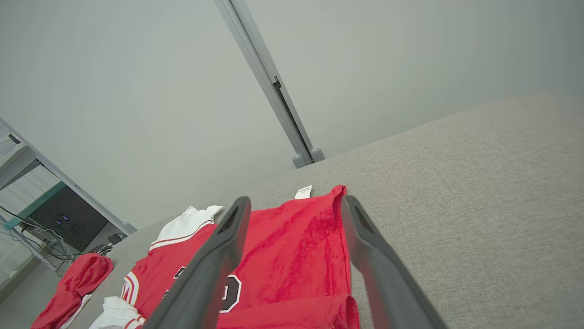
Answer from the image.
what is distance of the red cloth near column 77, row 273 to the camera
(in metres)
0.469 m.
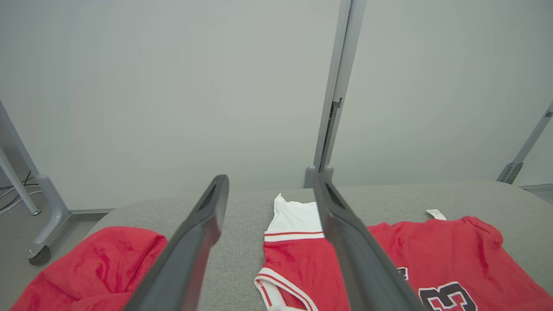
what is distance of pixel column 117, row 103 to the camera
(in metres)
0.604 m.
